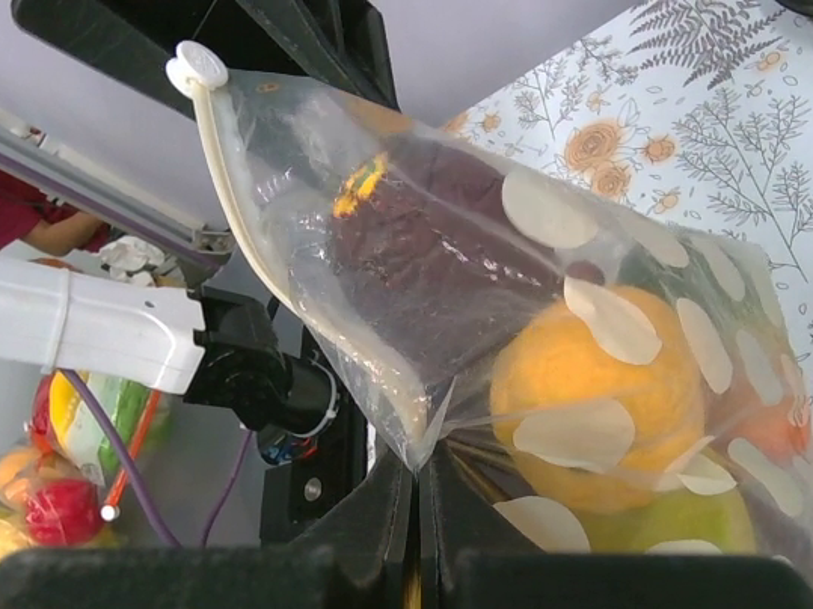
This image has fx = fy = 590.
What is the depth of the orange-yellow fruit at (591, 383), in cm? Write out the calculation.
Actual span ≈ 5.0 cm
Edges: (572, 312), (626, 508)
Span in pixels = √((626 − 572)² + (508 − 312)²) = 203 px
Depth = focal length × actual span / span in pixels = 590 × 5.0 / 203 = 14.5 cm
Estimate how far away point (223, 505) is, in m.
0.589
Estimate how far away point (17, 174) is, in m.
0.612
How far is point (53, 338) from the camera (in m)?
0.365
